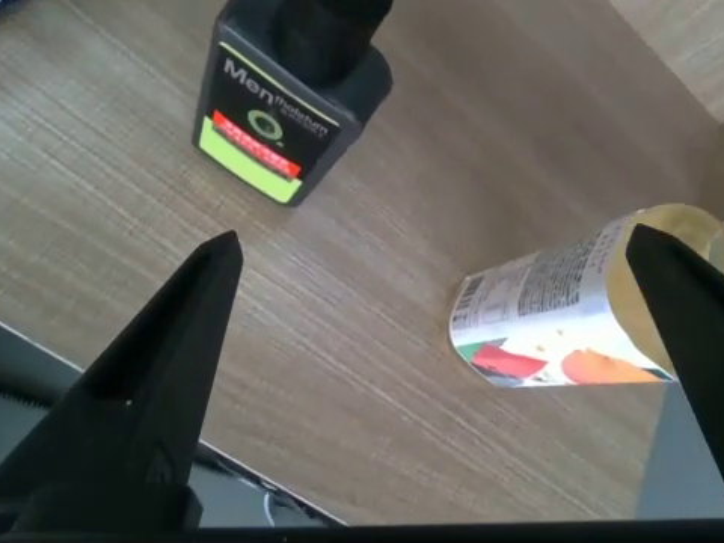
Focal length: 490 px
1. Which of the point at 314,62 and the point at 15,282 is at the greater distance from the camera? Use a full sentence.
Of the point at 314,62 and the point at 15,282, the one farther from the camera is the point at 15,282.
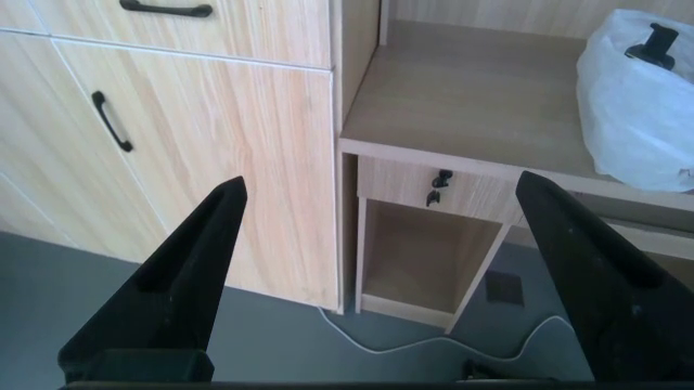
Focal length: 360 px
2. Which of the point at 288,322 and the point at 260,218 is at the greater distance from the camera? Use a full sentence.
Of the point at 288,322 and the point at 260,218, the one farther from the camera is the point at 288,322.
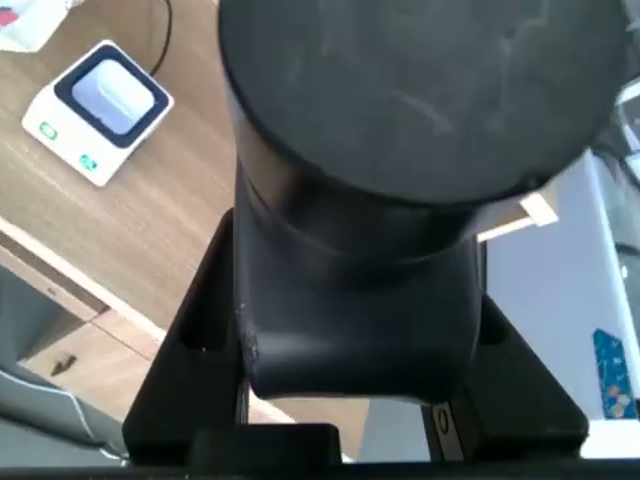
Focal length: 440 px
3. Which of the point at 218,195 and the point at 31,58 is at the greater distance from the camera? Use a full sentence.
Of the point at 218,195 and the point at 31,58, the one farther from the camera is the point at 218,195.
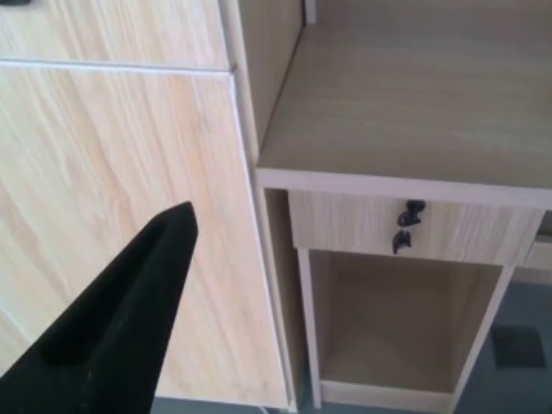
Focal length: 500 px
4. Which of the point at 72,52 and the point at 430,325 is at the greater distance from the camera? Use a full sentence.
Of the point at 72,52 and the point at 430,325, the one farther from the camera is the point at 430,325.
